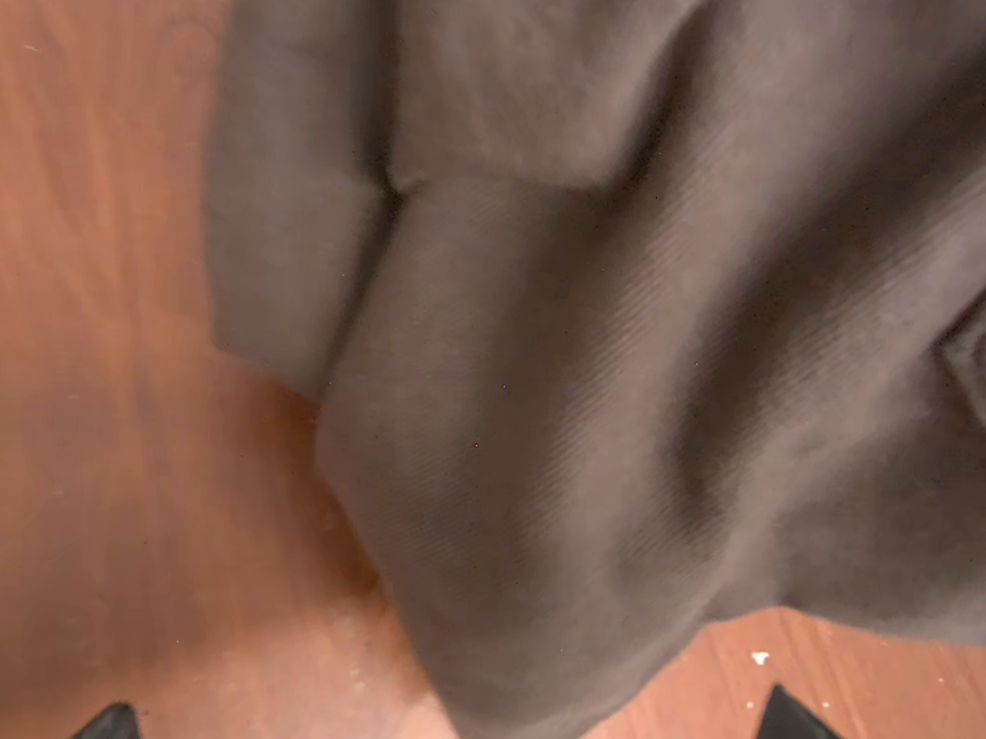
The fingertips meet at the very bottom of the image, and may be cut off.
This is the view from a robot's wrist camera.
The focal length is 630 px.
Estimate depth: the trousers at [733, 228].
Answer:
9.4 centimeters
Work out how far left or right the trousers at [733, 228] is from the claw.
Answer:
4.3 centimeters right
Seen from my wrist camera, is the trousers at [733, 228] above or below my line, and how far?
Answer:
6.3 centimeters up
